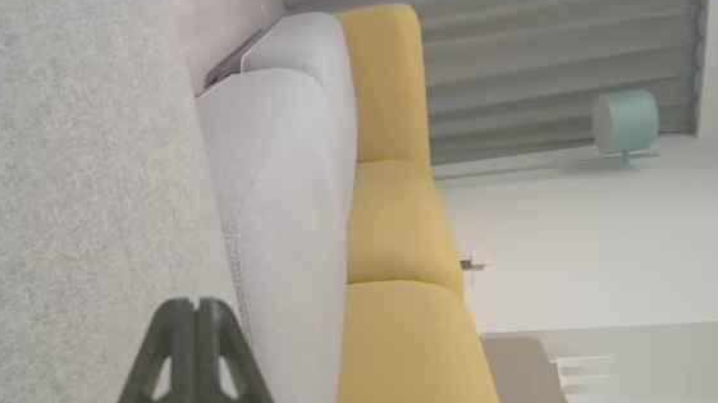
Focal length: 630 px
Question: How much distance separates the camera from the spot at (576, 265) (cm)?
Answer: 251.8cm

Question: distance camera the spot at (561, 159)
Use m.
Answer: 3.774m

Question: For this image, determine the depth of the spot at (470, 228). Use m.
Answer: 2.947m

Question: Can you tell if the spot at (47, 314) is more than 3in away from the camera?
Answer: yep

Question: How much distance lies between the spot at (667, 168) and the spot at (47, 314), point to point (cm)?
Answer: 362.4cm

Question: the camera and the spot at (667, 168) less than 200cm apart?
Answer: nope

